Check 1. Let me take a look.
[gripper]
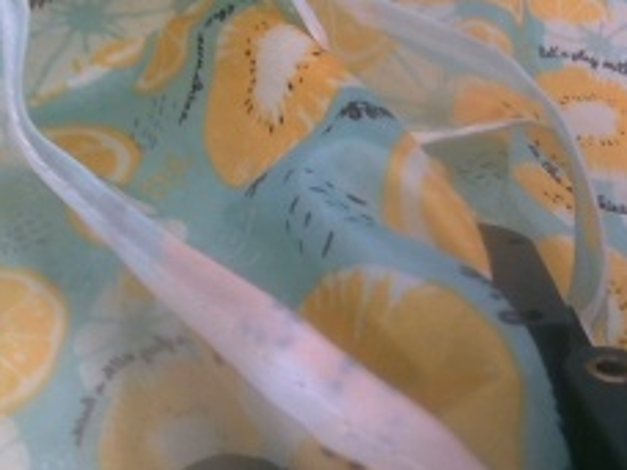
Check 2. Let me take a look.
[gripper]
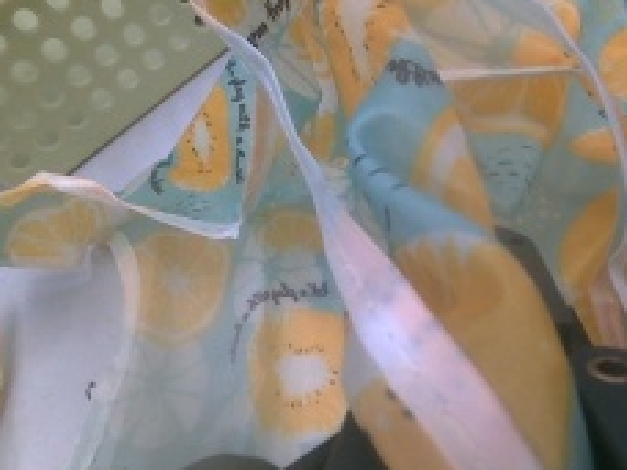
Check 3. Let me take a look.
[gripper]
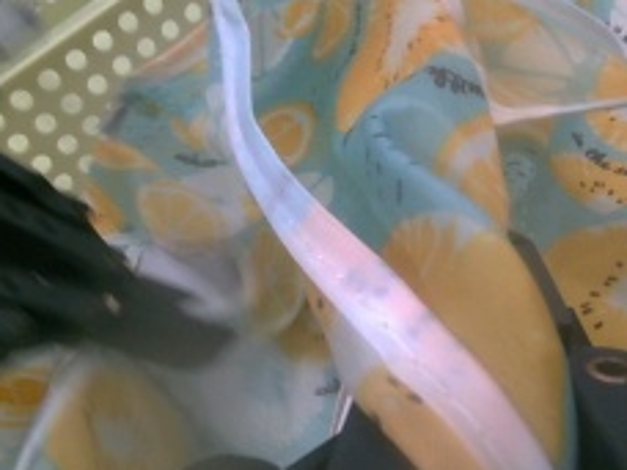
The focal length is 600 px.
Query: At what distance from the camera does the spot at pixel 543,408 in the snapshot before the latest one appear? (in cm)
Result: The z-distance from the camera to the spot at pixel 543,408 in the snapshot before the latest one is 6.4 cm.
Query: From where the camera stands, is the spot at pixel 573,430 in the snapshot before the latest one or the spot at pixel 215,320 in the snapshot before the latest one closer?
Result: The spot at pixel 573,430 in the snapshot before the latest one and the spot at pixel 215,320 in the snapshot before the latest one differ in depth, and the closer of them is the spot at pixel 573,430 in the snapshot before the latest one.
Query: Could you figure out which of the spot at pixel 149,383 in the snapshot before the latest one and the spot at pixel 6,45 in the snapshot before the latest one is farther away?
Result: Comparing the spot at pixel 6,45 in the snapshot before the latest one and the spot at pixel 149,383 in the snapshot before the latest one, the more distant object is the spot at pixel 6,45 in the snapshot before the latest one.
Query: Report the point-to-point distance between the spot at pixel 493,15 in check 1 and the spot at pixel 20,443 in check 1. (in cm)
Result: Between the spot at pixel 493,15 in check 1 and the spot at pixel 20,443 in check 1, the distance is 20.3 cm.
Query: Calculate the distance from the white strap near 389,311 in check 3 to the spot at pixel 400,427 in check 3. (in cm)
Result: The white strap near 389,311 in check 3 and the spot at pixel 400,427 in check 3 are 1.4 cm apart.
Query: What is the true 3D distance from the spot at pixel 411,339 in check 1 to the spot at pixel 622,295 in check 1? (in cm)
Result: The direct distance between the spot at pixel 411,339 in check 1 and the spot at pixel 622,295 in check 1 works out to 10.6 cm.
